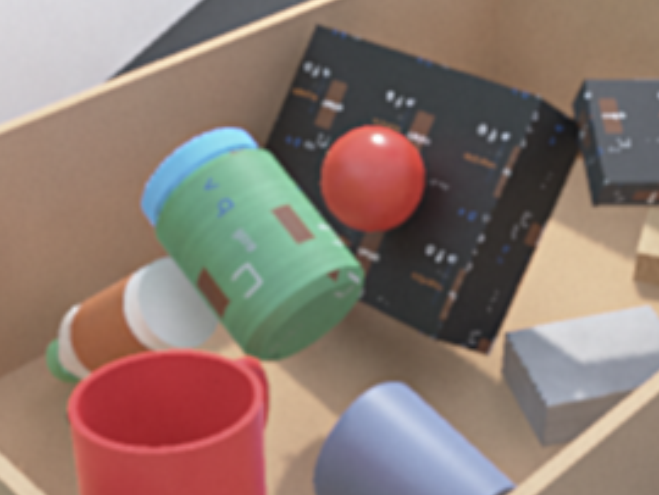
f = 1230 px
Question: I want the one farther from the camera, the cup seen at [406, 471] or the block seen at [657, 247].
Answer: block

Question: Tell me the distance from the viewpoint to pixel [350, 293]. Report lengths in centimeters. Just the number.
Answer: 65.4

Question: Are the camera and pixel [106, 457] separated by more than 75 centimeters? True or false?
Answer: false

